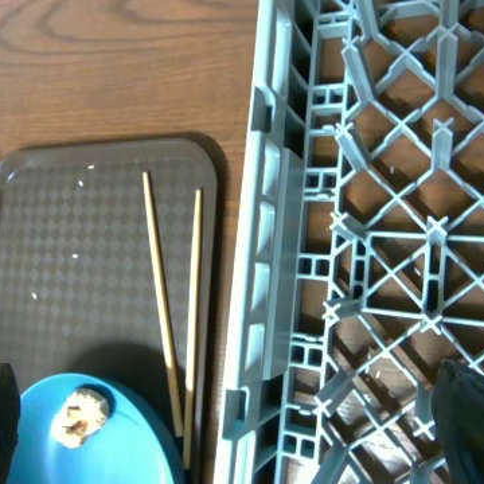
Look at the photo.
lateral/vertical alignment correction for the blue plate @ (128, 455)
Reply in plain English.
Before approaching the blue plate @ (128, 455), the arm must first move 0.092 metres left and 0.266 metres down.
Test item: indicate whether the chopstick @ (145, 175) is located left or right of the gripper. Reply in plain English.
With respect to the fingers, the chopstick @ (145, 175) is located on the left.
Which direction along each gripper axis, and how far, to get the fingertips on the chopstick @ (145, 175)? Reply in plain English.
Using the gripper's own axes, the move from the fingertips to the chopstick @ (145, 175) is 0.081 metres left, 0.044 metres down and 0.327 metres forward.
